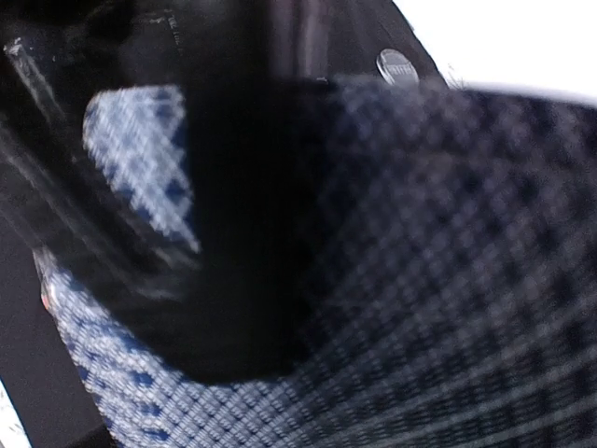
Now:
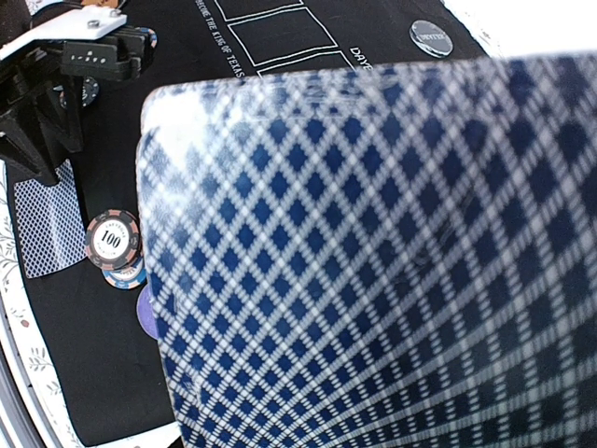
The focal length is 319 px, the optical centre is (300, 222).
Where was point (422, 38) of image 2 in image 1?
[388, 69]
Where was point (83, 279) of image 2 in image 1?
[38, 321]
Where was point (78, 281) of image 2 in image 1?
[33, 323]
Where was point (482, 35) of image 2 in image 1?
[447, 68]
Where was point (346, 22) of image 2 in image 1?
[316, 48]
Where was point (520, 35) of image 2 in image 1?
[484, 73]
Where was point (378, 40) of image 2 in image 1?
[346, 71]
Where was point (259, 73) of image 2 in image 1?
hidden
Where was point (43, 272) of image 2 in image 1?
out of view
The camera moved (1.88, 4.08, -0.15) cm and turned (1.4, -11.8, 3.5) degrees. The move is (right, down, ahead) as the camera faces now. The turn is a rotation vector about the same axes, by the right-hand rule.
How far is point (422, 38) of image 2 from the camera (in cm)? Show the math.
Same point in image 1: (388, 69)
Lens distortion: too large to triangulate
Depth by eye ≈ 32.9 cm
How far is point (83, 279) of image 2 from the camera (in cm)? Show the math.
Same point in image 1: (38, 321)
Lens distortion: too large to triangulate
Depth by eye ≈ 19.4 cm
